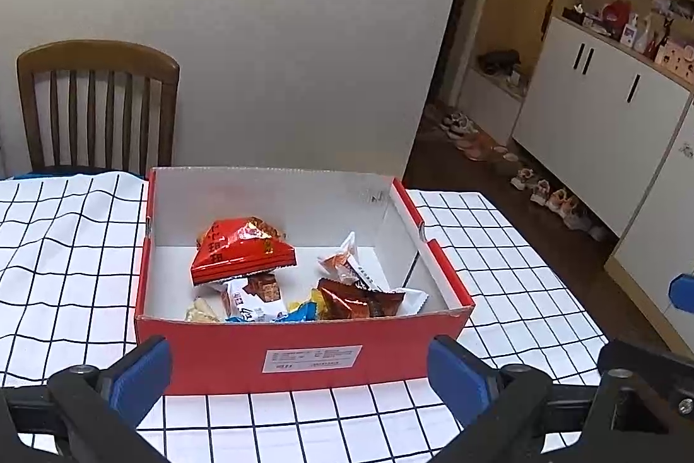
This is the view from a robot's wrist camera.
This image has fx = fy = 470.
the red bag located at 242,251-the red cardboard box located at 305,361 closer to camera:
The red cardboard box.
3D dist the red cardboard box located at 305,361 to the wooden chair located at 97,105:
1.02 metres.
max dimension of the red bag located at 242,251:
0.09 metres.
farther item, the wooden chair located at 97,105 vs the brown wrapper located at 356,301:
The wooden chair.
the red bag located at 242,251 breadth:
0.06 metres.
